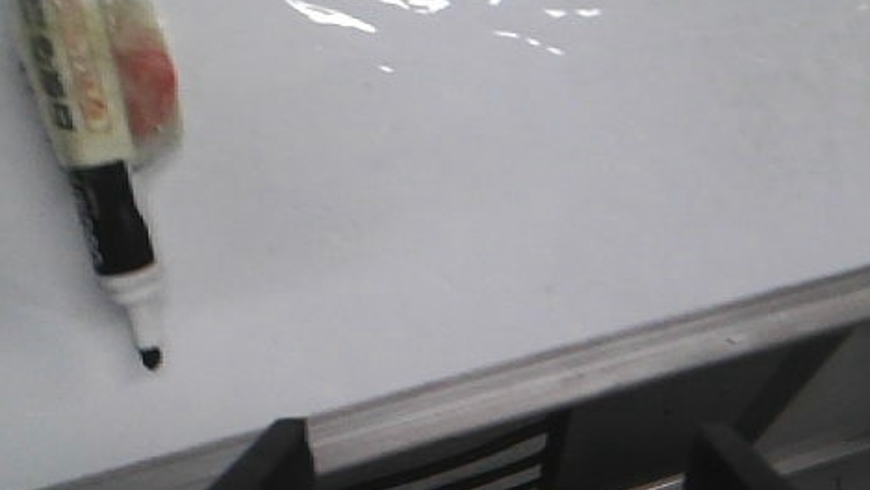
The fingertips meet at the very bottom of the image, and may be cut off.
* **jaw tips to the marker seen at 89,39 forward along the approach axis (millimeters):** 93
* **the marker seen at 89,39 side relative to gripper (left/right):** left
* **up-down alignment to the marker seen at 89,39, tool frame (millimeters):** up 42
